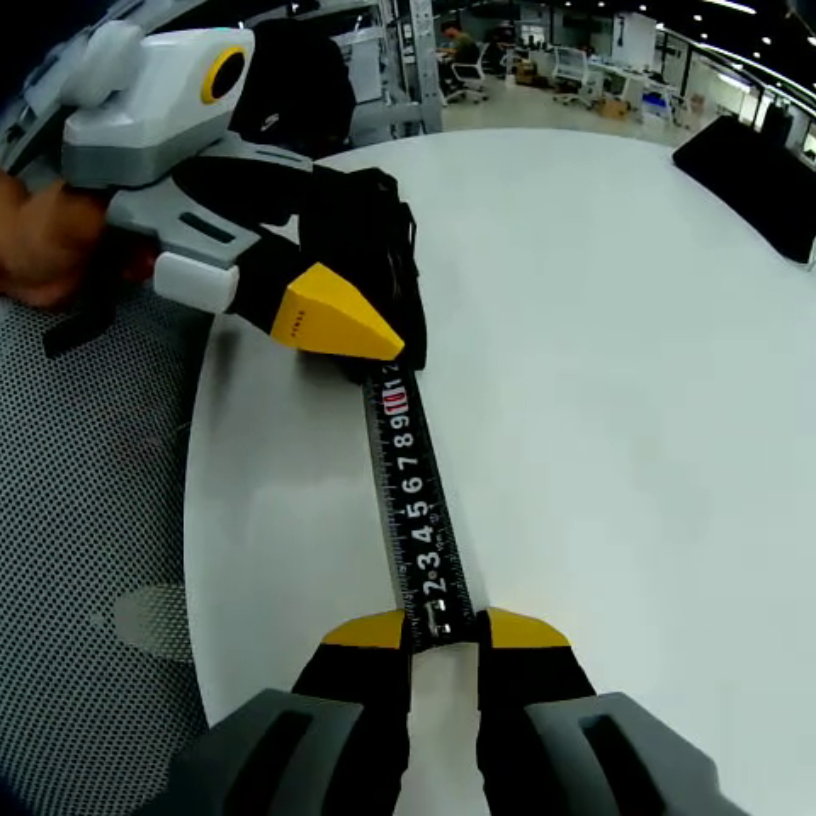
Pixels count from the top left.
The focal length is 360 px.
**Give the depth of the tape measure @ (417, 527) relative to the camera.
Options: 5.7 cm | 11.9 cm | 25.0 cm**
11.9 cm

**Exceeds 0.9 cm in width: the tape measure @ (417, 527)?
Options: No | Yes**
Yes

